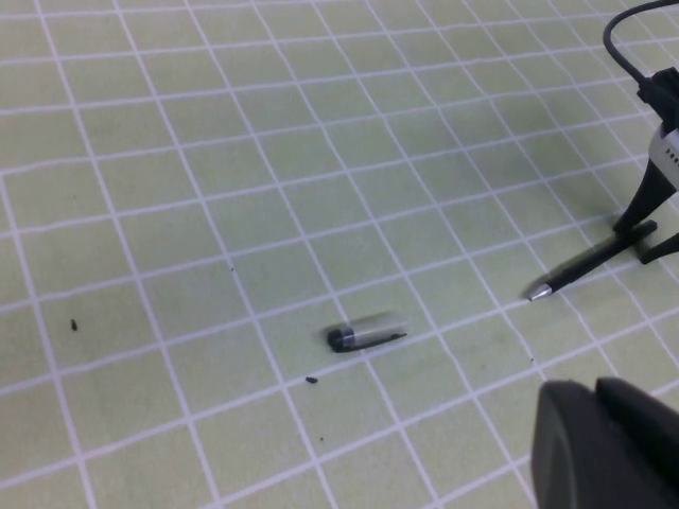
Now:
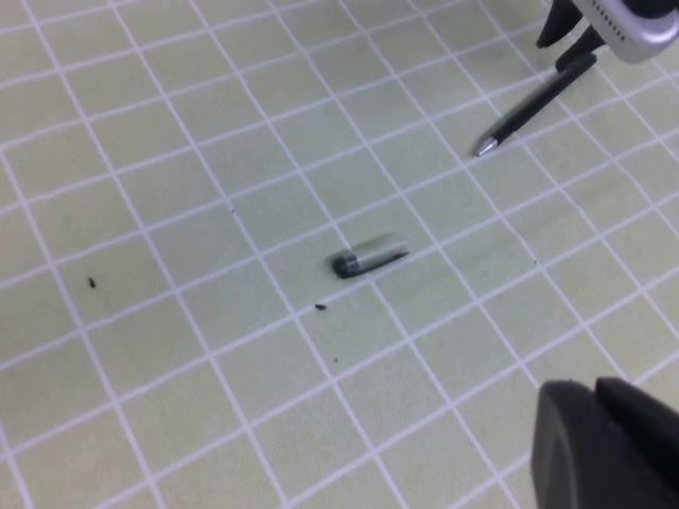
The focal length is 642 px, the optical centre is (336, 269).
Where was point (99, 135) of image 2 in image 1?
[105, 175]
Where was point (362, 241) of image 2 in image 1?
[361, 316]
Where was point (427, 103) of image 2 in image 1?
[435, 189]
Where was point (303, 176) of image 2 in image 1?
[308, 244]
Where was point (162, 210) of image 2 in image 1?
[160, 259]
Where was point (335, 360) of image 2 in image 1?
[321, 439]
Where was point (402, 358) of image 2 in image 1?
[391, 446]
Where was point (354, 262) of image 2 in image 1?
[351, 337]
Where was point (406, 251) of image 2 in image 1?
[404, 333]
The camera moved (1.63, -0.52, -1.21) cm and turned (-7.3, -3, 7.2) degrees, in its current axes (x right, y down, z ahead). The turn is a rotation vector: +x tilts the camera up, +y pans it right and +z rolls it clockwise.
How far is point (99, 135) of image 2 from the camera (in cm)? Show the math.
In image 1: (105, 175)
Lens distortion: small
Without the rotation = (105, 175) rotated by (7.3, 3, -7.2) degrees = (122, 120)
Disparity in x = 122 - 99 = 23 px
Pixels from centre = 122 - 336 = -214 px
Depth = (focal length * move right - pixels from centre * move ahead) / disparity = (642 * 1.63 - (-214) * (-1.21)) / 23 = (1046.46 - 258.94) / 23 = 787.52 / 23 = 34.2 cm
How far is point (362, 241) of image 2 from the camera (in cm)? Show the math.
In image 1: (361, 316)
Lens distortion: small
Without the rotation = (361, 316) rotated by (7.3, 3, -7.2) degrees = (395, 229)
Disparity in x = 395 - 362 = 33 px
Pixels from centre = 395 - 336 = 59 px
Depth = (focal length * move right - pixels from centre * move ahead) / disparity = (642 * 1.63 - 59 * (-1.21)) / 33 = (1046.46 - (-71.39)) / 33 = 1117.85 / 33 = 33.9 cm
